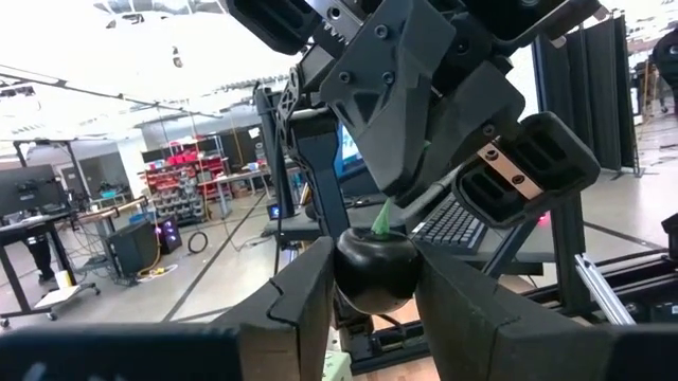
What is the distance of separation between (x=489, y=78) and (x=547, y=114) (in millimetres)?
45

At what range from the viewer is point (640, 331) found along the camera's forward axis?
0.035 metres

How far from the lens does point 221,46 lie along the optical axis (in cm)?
449.8

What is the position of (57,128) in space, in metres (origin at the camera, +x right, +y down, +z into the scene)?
(-3.557, -0.813, 4.239)

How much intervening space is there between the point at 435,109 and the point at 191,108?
515.2 cm

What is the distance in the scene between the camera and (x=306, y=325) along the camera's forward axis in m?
0.066

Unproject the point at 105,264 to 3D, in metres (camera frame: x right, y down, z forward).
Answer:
(-2.625, 0.783, 3.764)

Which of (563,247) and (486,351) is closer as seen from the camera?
(486,351)

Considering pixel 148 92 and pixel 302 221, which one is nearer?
pixel 302 221

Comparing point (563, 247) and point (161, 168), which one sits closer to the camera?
point (563, 247)

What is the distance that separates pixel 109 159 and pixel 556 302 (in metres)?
5.253

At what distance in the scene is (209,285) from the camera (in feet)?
10.560

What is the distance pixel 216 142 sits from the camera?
4.943 meters

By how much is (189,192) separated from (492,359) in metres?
5.365

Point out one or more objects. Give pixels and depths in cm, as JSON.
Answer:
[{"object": "small dark fruit", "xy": [374, 270], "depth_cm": 8.6}]

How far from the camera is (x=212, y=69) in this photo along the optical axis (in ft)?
14.914

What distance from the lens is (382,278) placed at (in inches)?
3.40

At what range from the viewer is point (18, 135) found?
4070mm
